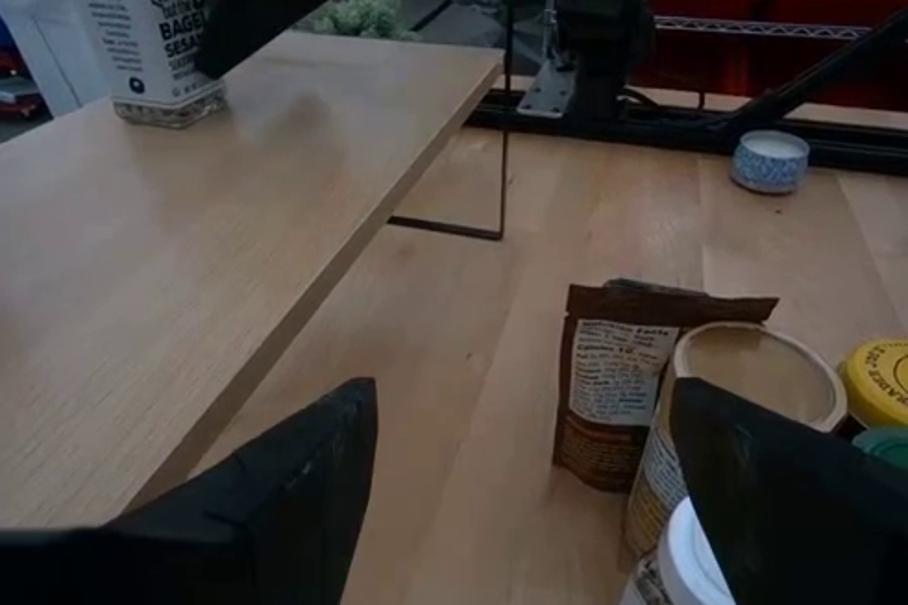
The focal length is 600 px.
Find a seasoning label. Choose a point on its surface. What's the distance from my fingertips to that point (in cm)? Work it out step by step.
Where the fingertips would meet: at (527, 408), depth ≈ 11.0 cm
Seasoning label: at (141, 2), depth ≈ 25.8 cm
Ahead = object depth - fingertip depth = 25.8 - 11.0 = 14.8 cm
Right of the fingertips ≈ -15.4 cm
Down from the fingertips ≈ -15.0 cm
Total distance = √(ahead² + right² + down²) = √(14.8² + (-15.4)² + (-15.0)²) = 26.1 cm
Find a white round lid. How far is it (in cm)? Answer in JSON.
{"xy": [687, 565], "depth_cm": 16.3}
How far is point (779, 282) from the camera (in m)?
0.445
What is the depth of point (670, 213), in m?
0.523
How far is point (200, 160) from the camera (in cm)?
26.8
